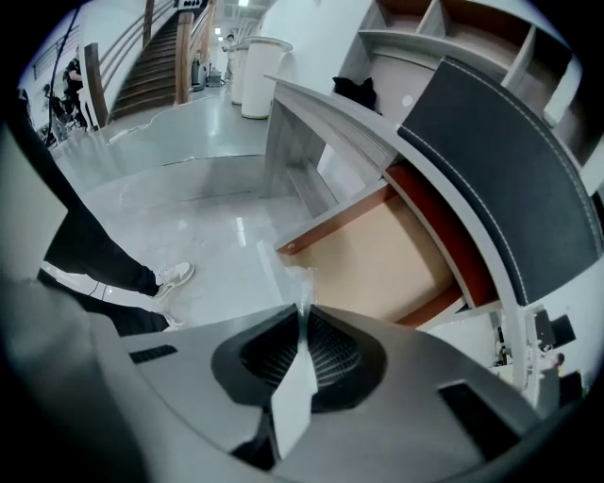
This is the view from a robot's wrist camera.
From this vantage point, how far off is the spot at (x=339, y=255)? Answer in a sentence.
The z-distance from the camera to the spot at (x=339, y=255) is 23.8 cm.
Could you estimate how far the spot at (x=248, y=126) is from the camera? Answer in a sentence.
The range from the camera to the spot at (x=248, y=126) is 97.4 cm.
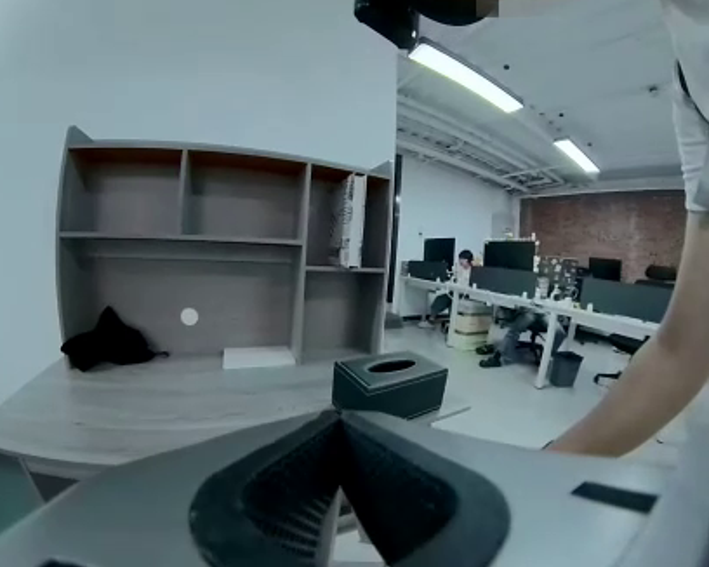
From this vantage point, how far off is the spot at (x=341, y=171)? Answer in a sentence.
The z-distance from the camera to the spot at (x=341, y=171) is 70.7 cm.
Could you estimate how far the spot at (x=497, y=359) is from the camera? Answer in a sentence.
The range from the camera to the spot at (x=497, y=359) is 278.6 cm.
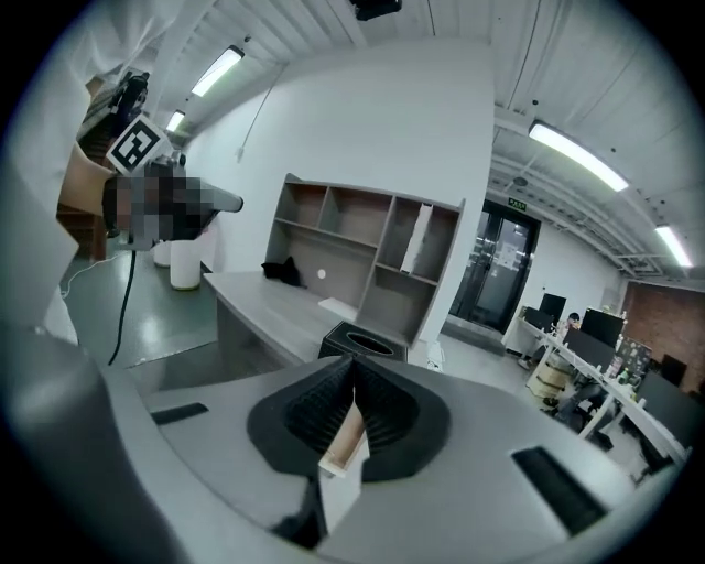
From this vantage point, how far off is the spot at (x=327, y=332)? Answer in a sentence.
The z-distance from the camera to the spot at (x=327, y=332) is 56.8 cm.
Could you estimate how far the spot at (x=398, y=203) is from the camera? Answer in a sentence.
The range from the camera to the spot at (x=398, y=203) is 65.1 cm.
